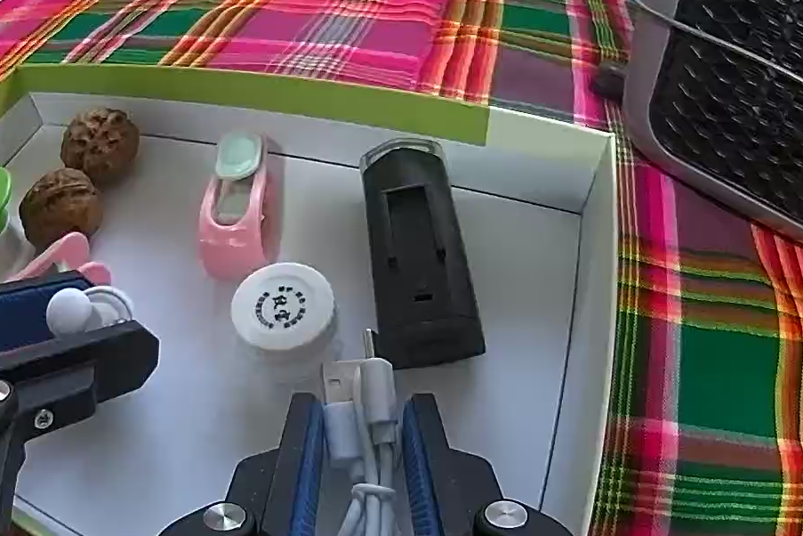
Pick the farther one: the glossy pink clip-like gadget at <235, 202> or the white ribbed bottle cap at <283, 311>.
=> The glossy pink clip-like gadget is the farther one.
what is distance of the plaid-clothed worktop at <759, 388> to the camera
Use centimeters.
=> It's roughly 12.9cm from the lens.
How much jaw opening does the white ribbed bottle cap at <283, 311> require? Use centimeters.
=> About 2.7cm.
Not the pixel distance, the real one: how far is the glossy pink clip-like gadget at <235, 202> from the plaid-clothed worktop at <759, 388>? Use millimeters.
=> About 167mm.
